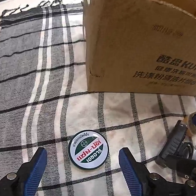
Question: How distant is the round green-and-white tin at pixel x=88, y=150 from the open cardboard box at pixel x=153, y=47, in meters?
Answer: 0.129 meters.

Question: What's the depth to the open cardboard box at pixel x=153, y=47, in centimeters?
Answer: 11.5 centimeters.

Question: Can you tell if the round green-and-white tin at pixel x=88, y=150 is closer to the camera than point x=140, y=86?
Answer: Yes.

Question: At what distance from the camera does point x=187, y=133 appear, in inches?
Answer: 7.6 inches.

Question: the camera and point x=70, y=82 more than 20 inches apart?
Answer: No.

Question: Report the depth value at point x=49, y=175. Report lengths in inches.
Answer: 5.6 inches.

